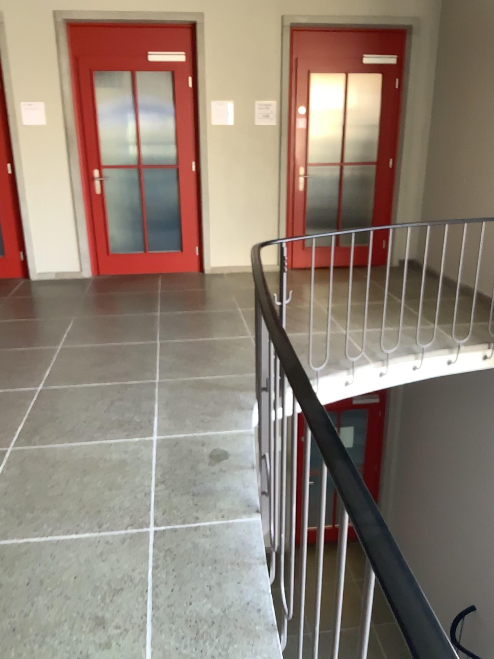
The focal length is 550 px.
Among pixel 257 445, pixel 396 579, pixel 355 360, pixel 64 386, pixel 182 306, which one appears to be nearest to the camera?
pixel 396 579

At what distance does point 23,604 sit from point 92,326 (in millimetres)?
2702

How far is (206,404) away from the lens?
3.10 m

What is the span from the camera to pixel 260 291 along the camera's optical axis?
238 cm

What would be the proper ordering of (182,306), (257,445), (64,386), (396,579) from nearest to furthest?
(396,579), (257,445), (64,386), (182,306)

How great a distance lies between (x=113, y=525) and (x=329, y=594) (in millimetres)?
1327

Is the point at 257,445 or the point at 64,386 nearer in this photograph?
the point at 257,445

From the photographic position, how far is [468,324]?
3.73 metres

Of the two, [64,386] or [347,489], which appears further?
[64,386]

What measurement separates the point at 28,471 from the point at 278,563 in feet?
4.51

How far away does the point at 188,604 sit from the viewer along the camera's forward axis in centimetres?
180

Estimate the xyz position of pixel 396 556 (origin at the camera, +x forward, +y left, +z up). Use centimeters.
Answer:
(74, -20, -31)

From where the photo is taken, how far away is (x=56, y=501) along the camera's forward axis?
7.55ft

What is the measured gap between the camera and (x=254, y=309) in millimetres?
2330

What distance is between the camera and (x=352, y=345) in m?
3.97

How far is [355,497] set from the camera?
2.87 feet

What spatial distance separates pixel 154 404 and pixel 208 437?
48 centimetres

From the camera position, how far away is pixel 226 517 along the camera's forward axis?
2.21 metres

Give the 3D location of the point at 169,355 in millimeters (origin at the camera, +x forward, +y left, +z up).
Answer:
(3766, 532, -188)

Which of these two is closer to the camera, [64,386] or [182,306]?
[64,386]

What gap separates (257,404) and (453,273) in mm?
2353

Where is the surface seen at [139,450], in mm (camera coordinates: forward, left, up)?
(2658, 523, -589)

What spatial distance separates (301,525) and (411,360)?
276 cm
